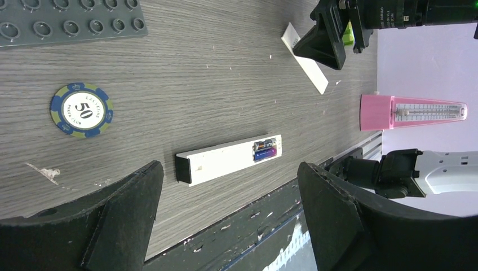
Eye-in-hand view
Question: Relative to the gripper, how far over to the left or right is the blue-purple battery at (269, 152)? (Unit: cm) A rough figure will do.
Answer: 4 cm to the right

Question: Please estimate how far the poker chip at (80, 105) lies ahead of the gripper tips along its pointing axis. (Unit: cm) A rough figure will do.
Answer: 5 cm

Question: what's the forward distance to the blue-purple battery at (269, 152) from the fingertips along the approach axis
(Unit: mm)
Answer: 101 mm

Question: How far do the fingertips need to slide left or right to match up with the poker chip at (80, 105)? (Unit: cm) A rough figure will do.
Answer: 11 cm to the left

